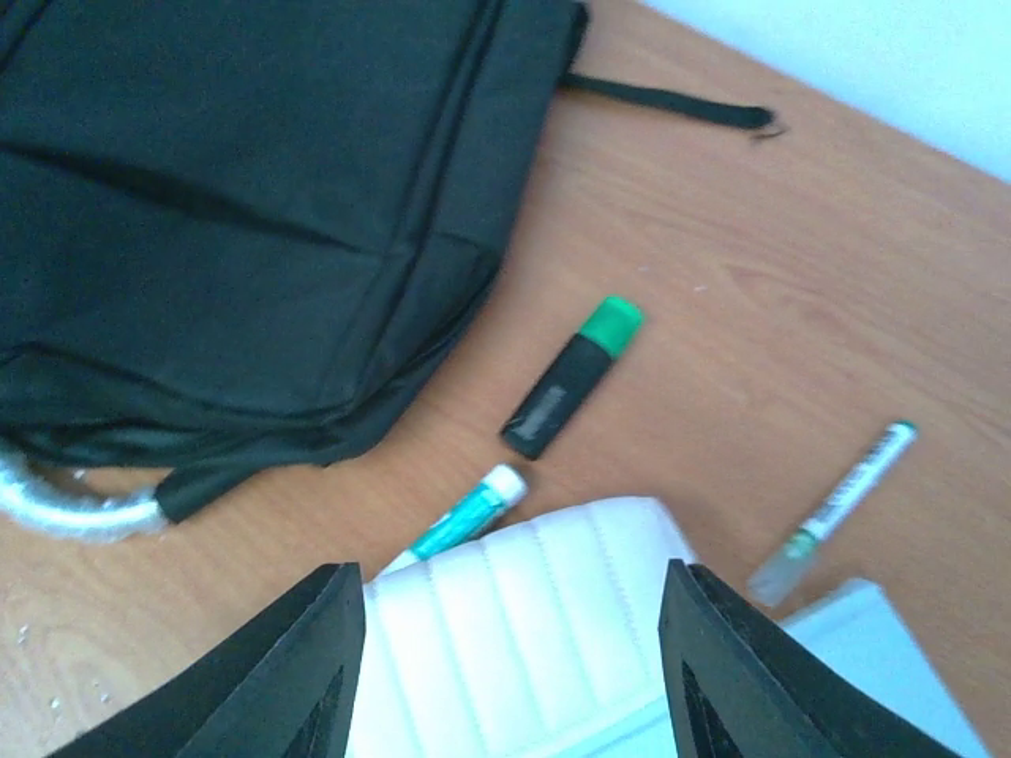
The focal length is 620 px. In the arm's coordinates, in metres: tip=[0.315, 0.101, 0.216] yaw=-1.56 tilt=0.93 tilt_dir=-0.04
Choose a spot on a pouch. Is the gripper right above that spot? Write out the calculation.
Pouch: pixel (522, 634)
Where the gripper would land: (484, 656)
Offset right in the image ~ 0.014 m
Offset up in the image ~ 0.009 m
Image right, in the arm's axes = (cos(yaw), sin(yaw)) = (cos(-1.56), sin(-1.56)) = (0.011, -1.000)
Image up, in the arm's axes = (-sin(yaw), cos(yaw)) = (1.000, 0.011)
Move = offset right * image right + offset up * image up = 0.014 * (0.011, -1.000) + 0.009 * (1.000, 0.011) = (0.009, -0.014) m
New position = tip + move = (0.315, 0.101) + (0.009, -0.014) = (0.324, 0.087) m
Distance to move = sqrt(0.009**2 + (-0.014)**2) = 0.017 m
Lined up (within 0.02 m)? 0.017 < 0.02, so yes
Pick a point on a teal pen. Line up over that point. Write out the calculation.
Teal pen: pixel (466, 512)
Where the gripper would land: (484, 656)
Offset right in the image ~ -0.010 m
Offset up in the image ~ 0.063 m
Image right, in the arm's axes = (cos(yaw), sin(yaw)) = (cos(-1.56), sin(-1.56)) = (0.011, -1.000)
Image up, in the arm's axes = (-sin(yaw), cos(yaw)) = (1.000, 0.011)
Move = offset right * image right + offset up * image up = -0.010 * (0.011, -1.000) + 0.063 * (1.000, 0.011) = (0.063, 0.011) m
New position = tip + move = (0.315, 0.101) + (0.063, 0.011) = (0.378, 0.112) m
Distance to move = sqrt(0.063**2 + 0.011**2) = 0.064 m
Lined up to begin with (within 0.02 m)? 0.064 >= 0.02, so no
